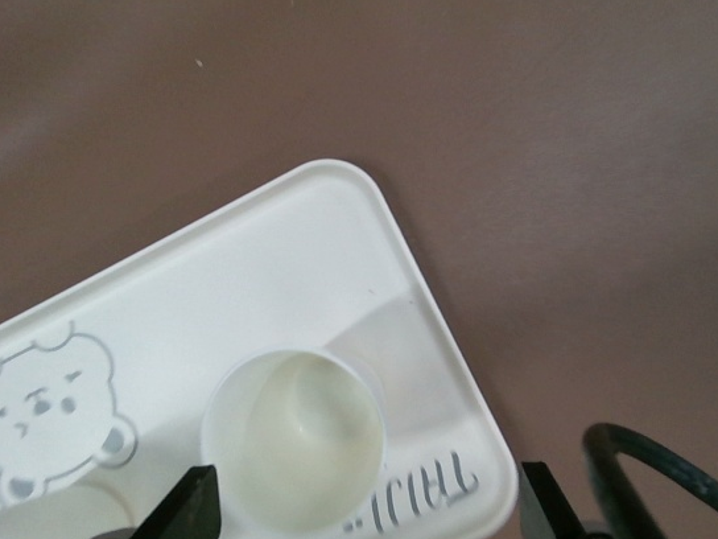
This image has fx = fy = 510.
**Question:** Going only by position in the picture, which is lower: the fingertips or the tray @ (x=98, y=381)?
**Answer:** the fingertips

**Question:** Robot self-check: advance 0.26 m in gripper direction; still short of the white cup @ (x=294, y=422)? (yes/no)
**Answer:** no

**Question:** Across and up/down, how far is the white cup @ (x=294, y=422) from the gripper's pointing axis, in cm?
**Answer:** left 4.8 cm and down 3.2 cm

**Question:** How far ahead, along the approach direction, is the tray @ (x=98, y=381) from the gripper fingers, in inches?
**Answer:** 5.3 in

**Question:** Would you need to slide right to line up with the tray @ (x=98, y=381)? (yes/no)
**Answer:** no

